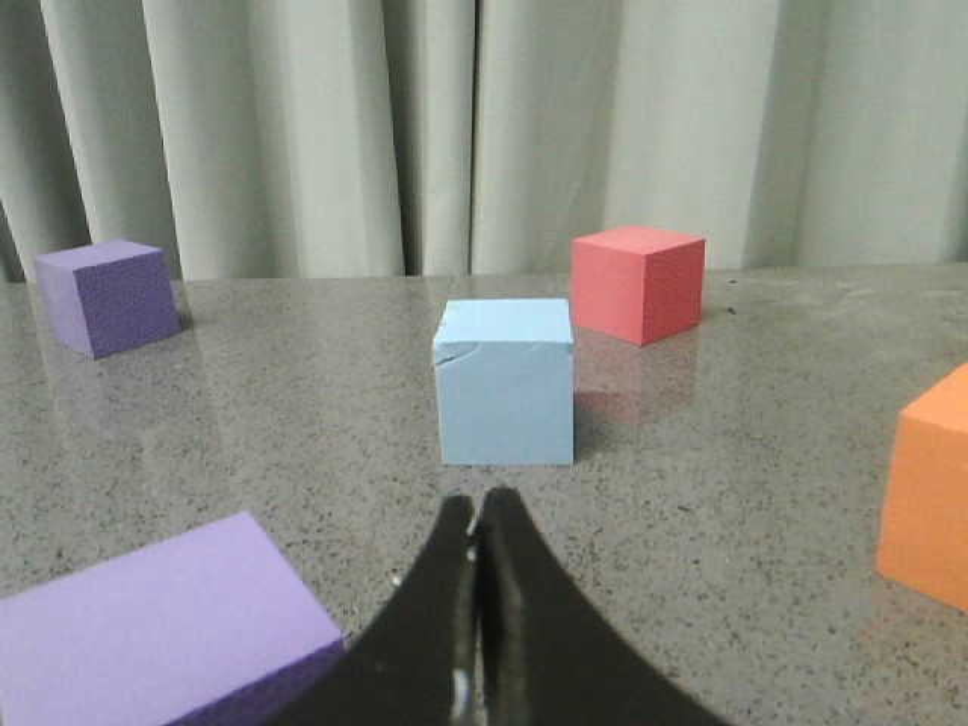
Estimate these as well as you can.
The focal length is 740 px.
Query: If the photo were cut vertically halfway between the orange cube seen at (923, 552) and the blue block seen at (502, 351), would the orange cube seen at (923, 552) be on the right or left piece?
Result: Right
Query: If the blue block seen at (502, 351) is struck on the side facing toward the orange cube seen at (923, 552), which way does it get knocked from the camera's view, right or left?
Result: Left
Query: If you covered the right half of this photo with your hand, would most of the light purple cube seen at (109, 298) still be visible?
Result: Yes
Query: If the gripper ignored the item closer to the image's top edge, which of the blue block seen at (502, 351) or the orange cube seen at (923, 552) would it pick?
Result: The orange cube
